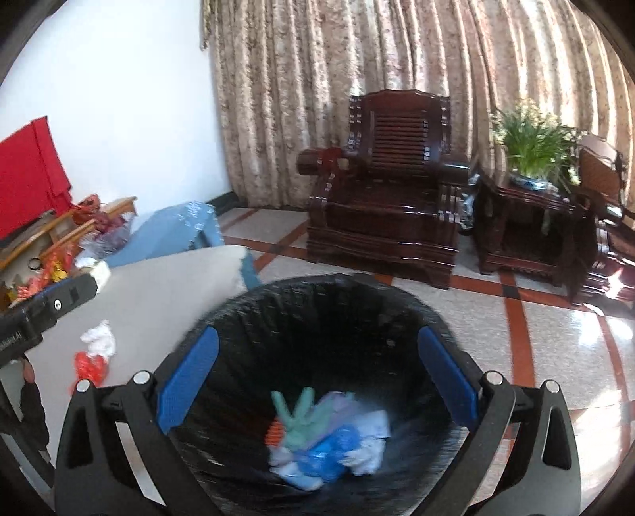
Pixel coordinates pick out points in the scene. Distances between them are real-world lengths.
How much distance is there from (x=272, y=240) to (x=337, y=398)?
4.626 feet

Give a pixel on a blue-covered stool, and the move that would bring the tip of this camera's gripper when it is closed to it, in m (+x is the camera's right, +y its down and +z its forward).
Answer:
(175, 234), offset (-0.546, -0.133, 0.673)

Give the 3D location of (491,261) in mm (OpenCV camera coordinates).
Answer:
(908, 6, 1049)

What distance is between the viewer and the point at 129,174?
1451 mm

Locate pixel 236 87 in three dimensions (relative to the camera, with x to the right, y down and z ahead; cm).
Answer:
(-78.3, -162.8, 177.5)

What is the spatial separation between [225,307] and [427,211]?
0.94 m

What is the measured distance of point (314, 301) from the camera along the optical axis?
1.148 ft

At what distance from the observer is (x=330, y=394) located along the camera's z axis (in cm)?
39.6

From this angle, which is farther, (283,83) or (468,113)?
(283,83)

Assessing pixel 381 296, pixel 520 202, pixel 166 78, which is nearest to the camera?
pixel 381 296

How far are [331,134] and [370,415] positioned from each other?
1.88 meters

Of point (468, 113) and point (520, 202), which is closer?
point (520, 202)

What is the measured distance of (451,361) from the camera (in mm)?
75

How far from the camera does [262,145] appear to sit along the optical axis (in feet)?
6.72

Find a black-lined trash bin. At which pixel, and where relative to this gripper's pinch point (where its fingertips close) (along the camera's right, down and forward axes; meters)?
(318, 302), offset (-0.003, 0.024, 0.220)

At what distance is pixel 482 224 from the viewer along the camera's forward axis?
1.23 metres

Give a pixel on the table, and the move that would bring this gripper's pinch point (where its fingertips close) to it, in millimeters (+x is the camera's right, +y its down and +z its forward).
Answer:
(159,294), offset (-316, 30, 271)

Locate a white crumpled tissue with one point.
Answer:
(99,337)

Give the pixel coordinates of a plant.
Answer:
(532, 159)

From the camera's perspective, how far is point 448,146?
120.8 centimetres

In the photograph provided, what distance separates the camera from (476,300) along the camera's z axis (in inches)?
36.96

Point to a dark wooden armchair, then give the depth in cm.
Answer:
(389, 214), 103.5 cm

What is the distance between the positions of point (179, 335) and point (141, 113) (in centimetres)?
214.9
